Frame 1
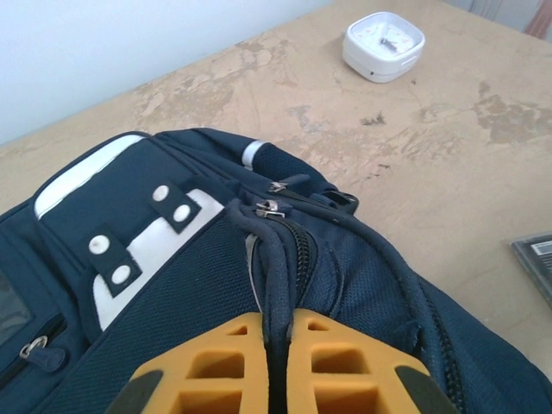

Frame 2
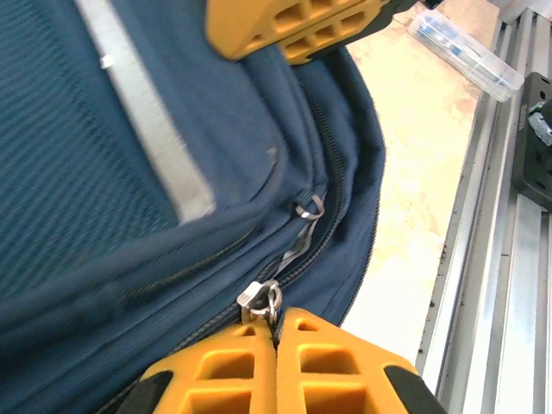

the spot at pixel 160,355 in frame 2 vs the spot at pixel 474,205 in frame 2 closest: The spot at pixel 160,355 in frame 2.
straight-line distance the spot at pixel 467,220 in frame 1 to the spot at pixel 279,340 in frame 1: 312 mm.
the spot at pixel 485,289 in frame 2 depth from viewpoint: 218 mm.
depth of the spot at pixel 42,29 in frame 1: 397 mm.
